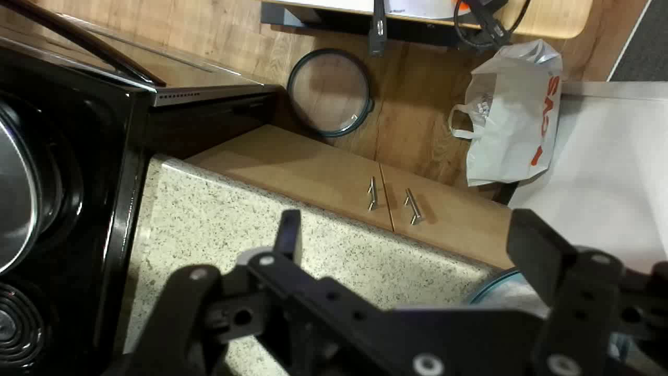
Q: i need the depth for the lid located at (490, 287)
Answer in a sentence.
A: Relative to the camera, the lid located at (490, 287) sits at a depth of 0.57 m.
Q: Are the camera and the spot at (456, 97) less than 0.7 m apart?
A: no
Q: What distance separates the lid located at (490, 287) from the spot at (1, 65)? Answer in a sentence.
A: The vector from the lid located at (490, 287) to the spot at (1, 65) has a length of 0.74 m.
Q: What's the distance between the spot at (456, 97) and the spot at (456, 186)? Answer in a sentence.
A: The real-world distance between the spot at (456, 97) and the spot at (456, 186) is approximately 0.32 m.
Q: Which is further into the scene, the spot at (456, 186) or the spot at (1, 65)? Answer in a sentence.
A: Measured from the camera, the farther of the spot at (456, 186) and the spot at (1, 65) is the spot at (456, 186).
Q: Quick check: how far is the spot at (31, 318) from the spot at (560, 312)? Reply in plain English.
A: Straight-line distance, the spot at (31, 318) to the spot at (560, 312): 0.73 m.
Q: How far would I have to move to get from the spot at (355, 127) to the spot at (414, 142) in a straight line? Answer in a sentence.
A: From the spot at (355, 127) to the spot at (414, 142) it is 0.22 m.
Q: Which is further into the scene, the spot at (560, 312) or the spot at (31, 318)? Answer in a sentence.
A: For the spot at (560, 312) versus the spot at (31, 318), the deeper object is the spot at (31, 318).
